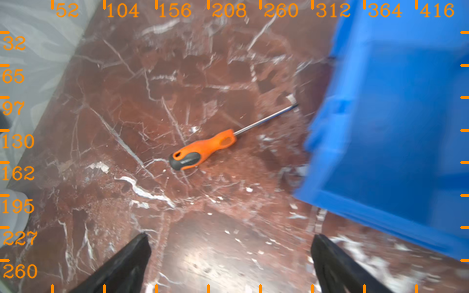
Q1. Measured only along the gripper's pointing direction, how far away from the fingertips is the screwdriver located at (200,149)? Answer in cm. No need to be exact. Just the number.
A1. 14

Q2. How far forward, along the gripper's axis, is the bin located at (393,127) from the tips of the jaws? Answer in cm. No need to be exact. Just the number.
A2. 13

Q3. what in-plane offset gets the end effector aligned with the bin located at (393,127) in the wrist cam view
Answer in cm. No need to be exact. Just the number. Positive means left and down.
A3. (-21, -2)

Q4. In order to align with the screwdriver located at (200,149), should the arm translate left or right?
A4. left

